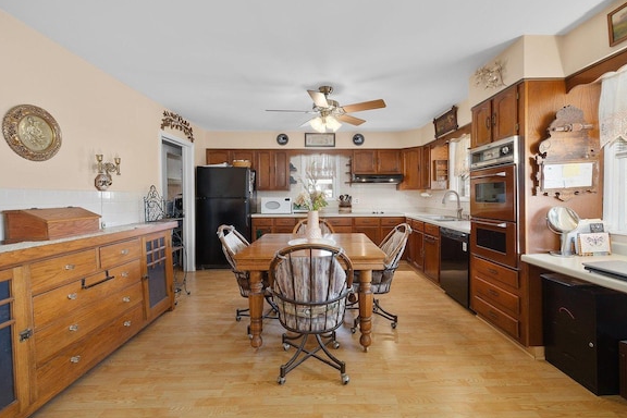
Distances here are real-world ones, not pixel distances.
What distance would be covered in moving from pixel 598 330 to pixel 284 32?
9.18ft

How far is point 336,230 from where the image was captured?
4992mm

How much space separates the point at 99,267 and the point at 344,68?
2.58 m

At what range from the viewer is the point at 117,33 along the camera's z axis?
6.93 feet

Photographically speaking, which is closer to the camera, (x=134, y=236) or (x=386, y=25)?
(x=386, y=25)

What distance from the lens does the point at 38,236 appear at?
1.82 meters

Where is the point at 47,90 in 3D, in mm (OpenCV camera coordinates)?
(-1996, -892, 2177)

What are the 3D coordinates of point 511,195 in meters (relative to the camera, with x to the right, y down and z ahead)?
(1.56, -0.11, 2.20)

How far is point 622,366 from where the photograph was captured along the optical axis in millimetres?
1634

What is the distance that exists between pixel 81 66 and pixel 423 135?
4.64 metres

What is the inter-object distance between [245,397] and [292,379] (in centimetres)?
32

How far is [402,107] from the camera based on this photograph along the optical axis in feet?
12.6

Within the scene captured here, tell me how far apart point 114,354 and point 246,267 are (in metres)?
1.26

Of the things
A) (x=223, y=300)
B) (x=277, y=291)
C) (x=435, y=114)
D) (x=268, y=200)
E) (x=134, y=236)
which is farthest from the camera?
(x=268, y=200)

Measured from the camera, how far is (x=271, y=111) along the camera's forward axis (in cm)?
397

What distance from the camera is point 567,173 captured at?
2.08 meters

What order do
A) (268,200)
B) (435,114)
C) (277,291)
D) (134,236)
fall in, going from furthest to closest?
(268,200) > (435,114) > (134,236) > (277,291)

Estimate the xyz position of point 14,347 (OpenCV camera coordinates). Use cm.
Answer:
(-151, 70, 151)

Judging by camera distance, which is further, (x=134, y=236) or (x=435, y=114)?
(x=435, y=114)

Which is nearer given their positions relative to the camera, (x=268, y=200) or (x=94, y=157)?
(x=94, y=157)

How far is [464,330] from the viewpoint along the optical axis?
256 cm

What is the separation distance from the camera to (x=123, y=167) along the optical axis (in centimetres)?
304

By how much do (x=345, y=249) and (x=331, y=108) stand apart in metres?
1.51
